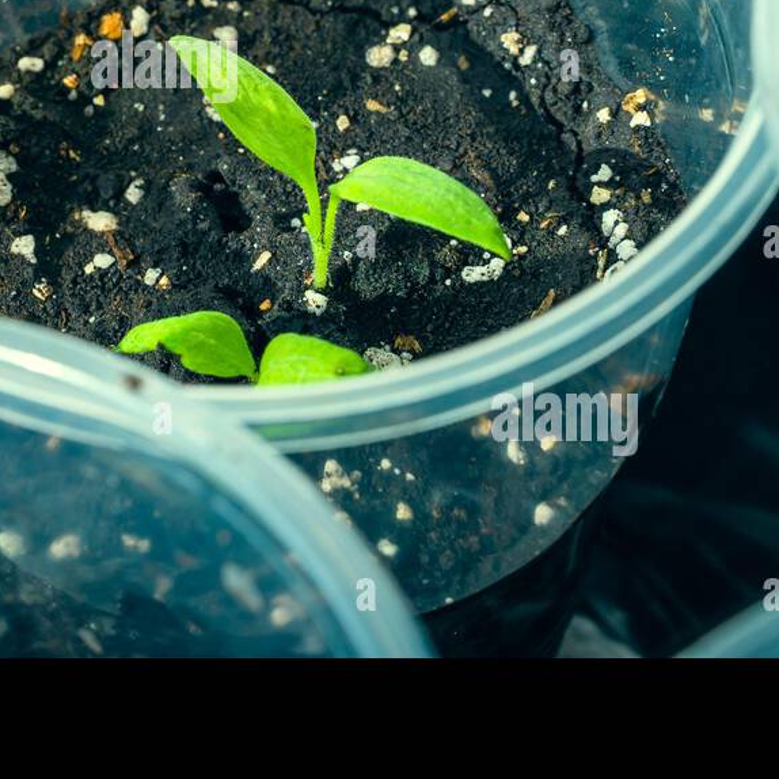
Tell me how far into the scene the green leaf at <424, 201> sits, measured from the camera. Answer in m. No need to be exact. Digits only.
0.21

